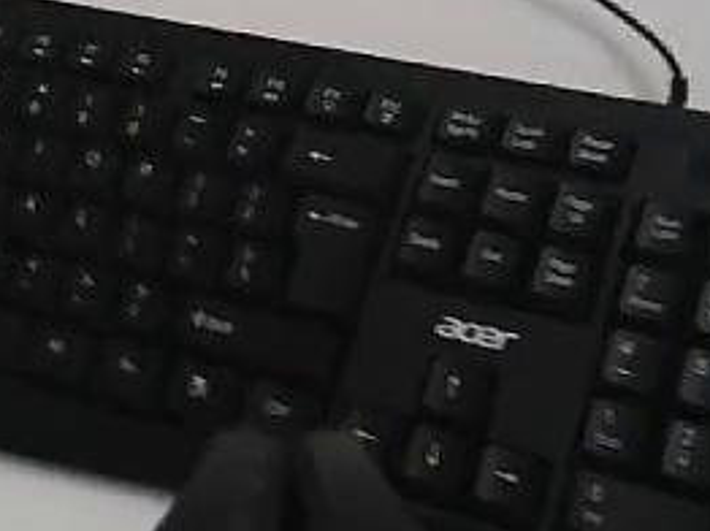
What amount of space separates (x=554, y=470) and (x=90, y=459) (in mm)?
132

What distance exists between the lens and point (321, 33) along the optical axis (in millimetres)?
445

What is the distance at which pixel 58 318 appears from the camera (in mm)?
399

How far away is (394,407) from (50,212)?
12.8 cm

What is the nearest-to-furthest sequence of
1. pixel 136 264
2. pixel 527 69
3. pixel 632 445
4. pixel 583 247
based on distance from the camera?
pixel 632 445 → pixel 583 247 → pixel 136 264 → pixel 527 69

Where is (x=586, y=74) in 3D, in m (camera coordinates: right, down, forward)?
(0.071, -0.059, 0.418)

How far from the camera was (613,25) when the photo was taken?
423 mm

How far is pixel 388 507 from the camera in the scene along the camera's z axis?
99 millimetres

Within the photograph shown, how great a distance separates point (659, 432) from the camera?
34.4cm

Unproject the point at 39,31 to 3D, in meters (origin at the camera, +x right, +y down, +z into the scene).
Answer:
(-0.106, -0.079, 0.441)

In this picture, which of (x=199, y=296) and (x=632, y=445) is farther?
(x=199, y=296)

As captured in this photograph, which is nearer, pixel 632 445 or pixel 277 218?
pixel 632 445

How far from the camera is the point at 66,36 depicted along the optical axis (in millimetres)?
438

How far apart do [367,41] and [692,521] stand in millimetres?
190

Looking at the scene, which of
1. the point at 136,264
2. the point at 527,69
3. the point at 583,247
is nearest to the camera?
the point at 583,247

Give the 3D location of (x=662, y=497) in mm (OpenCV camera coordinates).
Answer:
(75, 56, 335)

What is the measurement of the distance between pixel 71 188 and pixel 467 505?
160 mm

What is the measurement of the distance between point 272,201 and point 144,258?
4.2 cm

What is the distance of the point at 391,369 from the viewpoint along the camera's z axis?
1.204ft

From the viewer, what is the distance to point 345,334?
0.376 m

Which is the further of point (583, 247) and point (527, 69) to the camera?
point (527, 69)

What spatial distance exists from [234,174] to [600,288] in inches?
4.51

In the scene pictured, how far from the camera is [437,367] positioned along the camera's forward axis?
0.361 m
